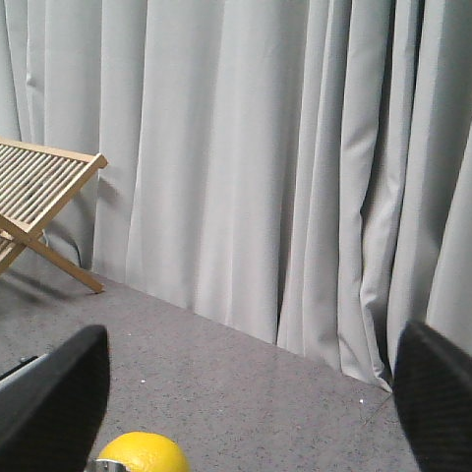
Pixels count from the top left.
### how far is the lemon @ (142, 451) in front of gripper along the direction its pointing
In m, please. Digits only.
0.229

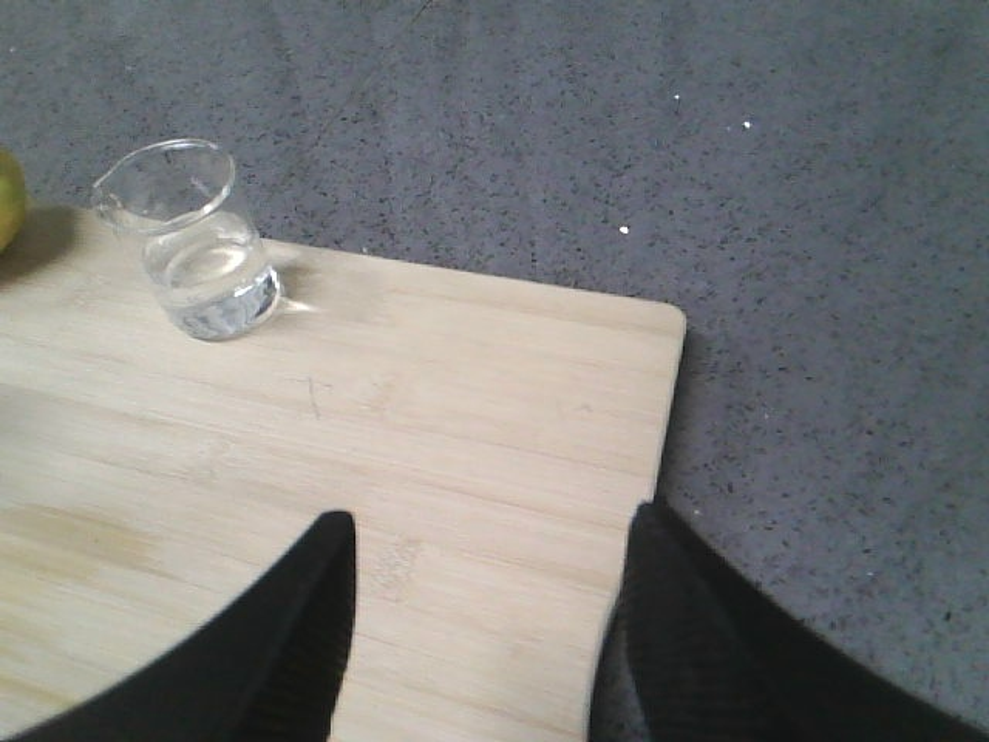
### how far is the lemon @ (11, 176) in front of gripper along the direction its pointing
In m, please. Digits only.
0.226

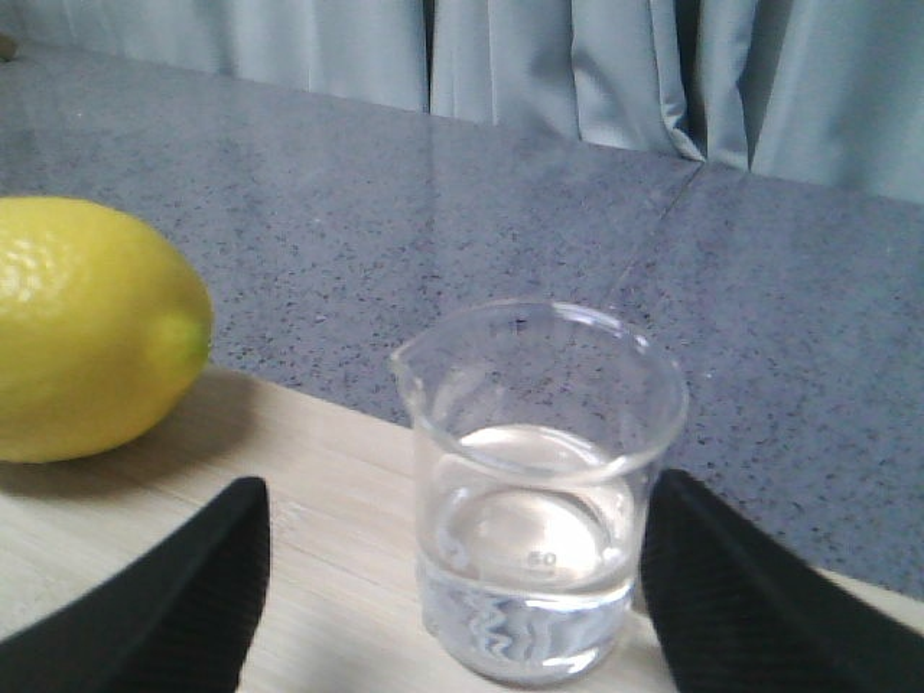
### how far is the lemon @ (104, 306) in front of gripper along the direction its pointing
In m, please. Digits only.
0.048

